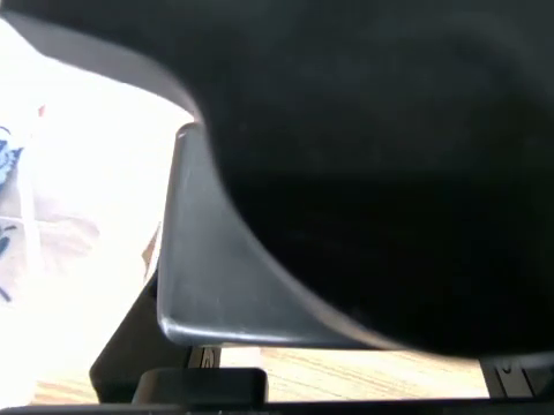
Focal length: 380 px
depth reading for pixel (100, 152)	35.1 centimetres.
depth of pixel (75, 150)	35.6 centimetres.
depth at pixel (120, 146)	34.7 centimetres.
camera range to pixel (37, 303)	32.5 centimetres.
pixel (124, 172) depth	34.2 centimetres.
pixel (19, 372) ↔ pixel (124, 172) distance	18.1 centimetres.
